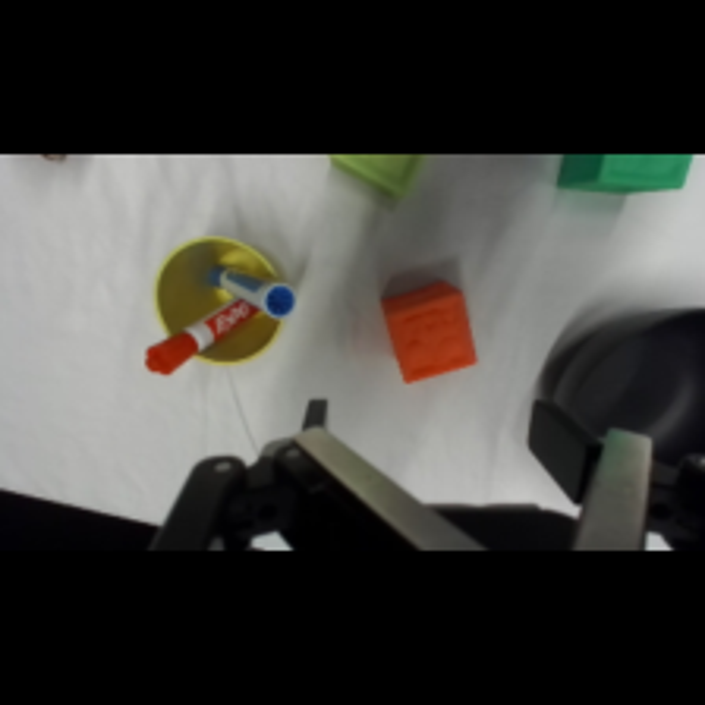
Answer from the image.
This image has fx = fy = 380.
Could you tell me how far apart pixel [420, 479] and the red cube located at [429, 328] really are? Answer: Around 174 mm, point to point.
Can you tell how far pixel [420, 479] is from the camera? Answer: Approximately 375 mm.
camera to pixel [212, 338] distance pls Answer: Its depth is about 244 mm.
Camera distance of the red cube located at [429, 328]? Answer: About 275 mm from the camera.
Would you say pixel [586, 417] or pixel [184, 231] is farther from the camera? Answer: Probably pixel [586, 417].
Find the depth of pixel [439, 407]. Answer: Around 350 mm.
